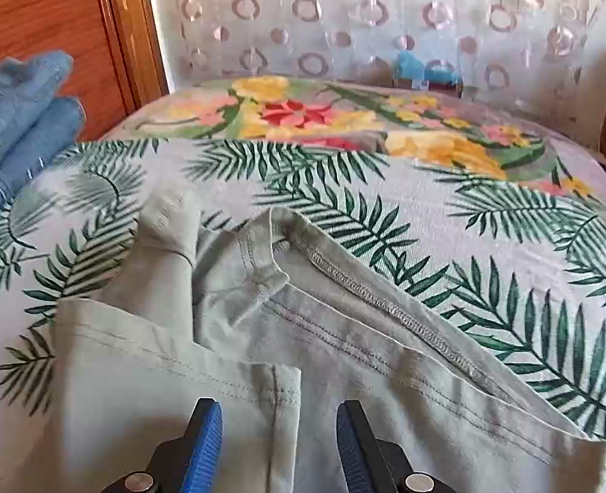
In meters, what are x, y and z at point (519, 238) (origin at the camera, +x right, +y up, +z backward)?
(0.133, 0.010, -0.216)

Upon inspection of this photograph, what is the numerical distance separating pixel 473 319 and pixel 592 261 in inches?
4.48

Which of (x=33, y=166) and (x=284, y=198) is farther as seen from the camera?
(x=33, y=166)

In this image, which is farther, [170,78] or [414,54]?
[170,78]

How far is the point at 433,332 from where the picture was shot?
0.17 metres

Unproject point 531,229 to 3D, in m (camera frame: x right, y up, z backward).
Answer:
(0.148, 0.017, -0.223)

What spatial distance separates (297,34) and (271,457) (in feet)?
6.50

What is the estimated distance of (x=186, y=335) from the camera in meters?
0.15

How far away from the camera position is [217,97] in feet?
3.75

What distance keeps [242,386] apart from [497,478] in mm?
107

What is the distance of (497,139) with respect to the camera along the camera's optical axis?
3.149 feet

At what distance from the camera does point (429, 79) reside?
1.60m

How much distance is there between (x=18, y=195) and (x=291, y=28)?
1774 mm

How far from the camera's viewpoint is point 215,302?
176mm

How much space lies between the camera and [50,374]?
15.5cm

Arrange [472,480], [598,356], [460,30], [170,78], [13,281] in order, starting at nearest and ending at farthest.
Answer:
[472,480] → [598,356] → [13,281] → [460,30] → [170,78]

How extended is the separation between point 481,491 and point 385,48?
1921 mm

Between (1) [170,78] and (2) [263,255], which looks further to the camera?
(1) [170,78]

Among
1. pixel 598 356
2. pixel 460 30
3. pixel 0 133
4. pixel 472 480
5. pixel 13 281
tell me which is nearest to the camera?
pixel 472 480

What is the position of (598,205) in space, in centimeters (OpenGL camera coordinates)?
(71.4, 13.9, -74.6)

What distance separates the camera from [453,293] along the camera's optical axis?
0.18 meters

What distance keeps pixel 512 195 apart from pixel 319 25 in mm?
1774

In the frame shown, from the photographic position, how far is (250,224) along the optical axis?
21.6 cm
